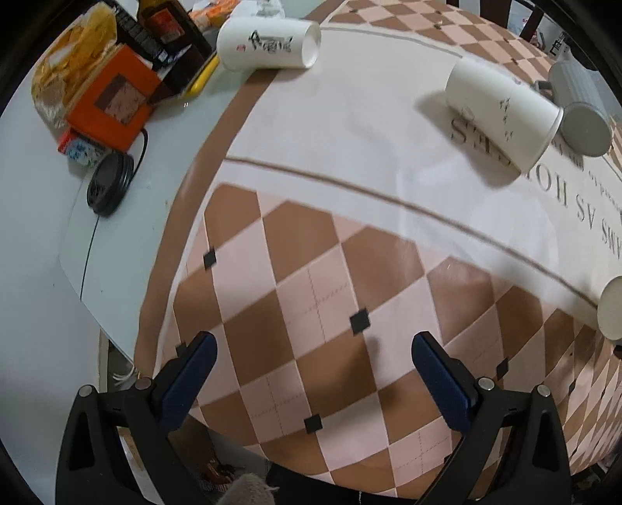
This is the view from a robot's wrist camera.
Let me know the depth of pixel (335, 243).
14.8 cm.
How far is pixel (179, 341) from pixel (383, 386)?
15.2 cm.
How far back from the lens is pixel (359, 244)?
14.5 cm.
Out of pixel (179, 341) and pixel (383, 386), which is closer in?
Pixel (383, 386).
